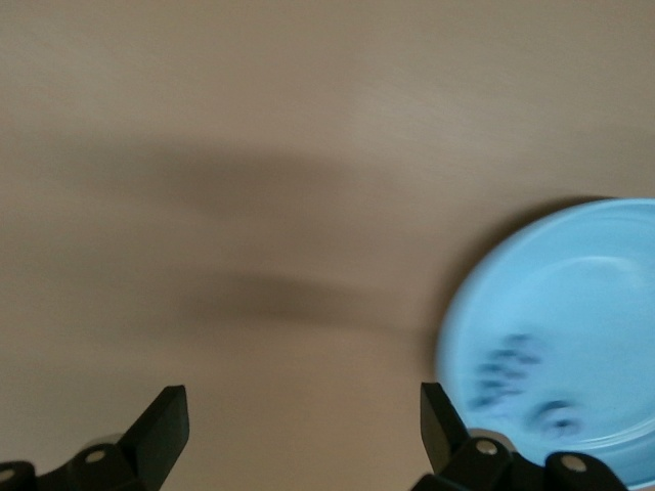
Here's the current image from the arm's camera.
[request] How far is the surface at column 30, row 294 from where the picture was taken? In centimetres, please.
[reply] The depth is 26.9 centimetres.
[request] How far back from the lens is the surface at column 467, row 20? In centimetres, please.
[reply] It's 21.8 centimetres away.
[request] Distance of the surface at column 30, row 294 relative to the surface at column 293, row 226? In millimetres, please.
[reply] It comes to 189 millimetres.
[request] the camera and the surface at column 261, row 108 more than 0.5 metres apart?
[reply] No
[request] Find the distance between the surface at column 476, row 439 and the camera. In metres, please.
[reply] 0.108 metres, roughly.
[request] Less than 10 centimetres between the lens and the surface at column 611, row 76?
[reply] No
